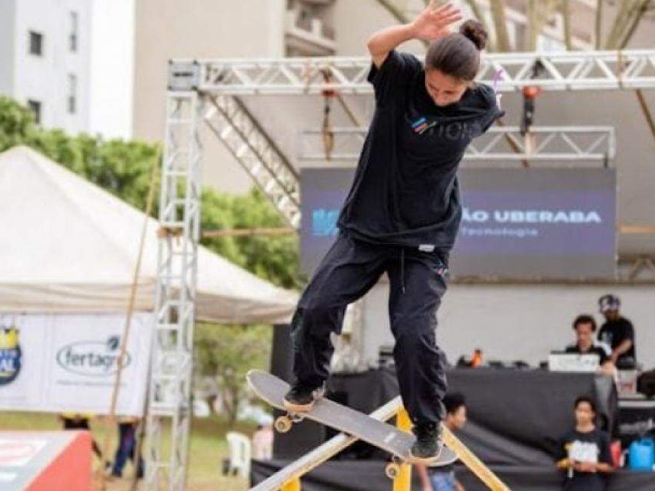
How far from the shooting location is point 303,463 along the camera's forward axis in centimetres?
602

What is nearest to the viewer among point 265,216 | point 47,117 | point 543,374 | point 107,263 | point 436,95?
point 436,95

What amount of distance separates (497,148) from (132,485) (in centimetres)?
546

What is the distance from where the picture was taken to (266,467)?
14.0m

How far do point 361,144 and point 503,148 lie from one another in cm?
164

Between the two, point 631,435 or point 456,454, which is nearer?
point 456,454

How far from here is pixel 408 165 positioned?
618 centimetres

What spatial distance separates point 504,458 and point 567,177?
2.73m

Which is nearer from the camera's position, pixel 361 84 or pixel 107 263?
pixel 361 84

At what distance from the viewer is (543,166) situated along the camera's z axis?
17272 mm

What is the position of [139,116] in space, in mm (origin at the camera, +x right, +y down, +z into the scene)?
(-7167, -4943, 63455)

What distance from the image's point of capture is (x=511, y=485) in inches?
548

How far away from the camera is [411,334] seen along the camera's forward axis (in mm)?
6202

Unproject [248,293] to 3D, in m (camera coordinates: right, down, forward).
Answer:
(-0.89, 0.54, 18.72)

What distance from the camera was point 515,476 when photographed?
13945 millimetres

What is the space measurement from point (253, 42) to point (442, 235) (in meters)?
56.1

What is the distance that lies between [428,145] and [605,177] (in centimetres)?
927

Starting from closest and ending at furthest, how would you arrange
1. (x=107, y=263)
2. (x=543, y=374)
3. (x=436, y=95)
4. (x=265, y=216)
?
(x=436, y=95) → (x=543, y=374) → (x=107, y=263) → (x=265, y=216)

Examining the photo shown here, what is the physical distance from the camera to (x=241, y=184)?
62.0 meters

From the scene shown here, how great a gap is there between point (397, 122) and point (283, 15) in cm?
5762

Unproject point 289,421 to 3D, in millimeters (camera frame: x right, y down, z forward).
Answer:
(-156, 716, 6758)

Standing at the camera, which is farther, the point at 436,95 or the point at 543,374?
the point at 543,374

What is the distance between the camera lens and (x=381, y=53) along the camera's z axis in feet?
19.6
